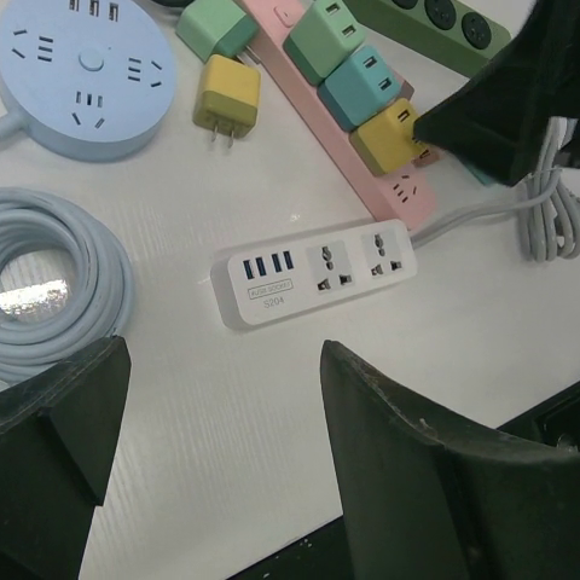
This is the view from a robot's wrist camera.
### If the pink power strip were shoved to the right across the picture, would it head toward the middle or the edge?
the edge

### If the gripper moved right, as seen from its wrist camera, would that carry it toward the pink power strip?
yes

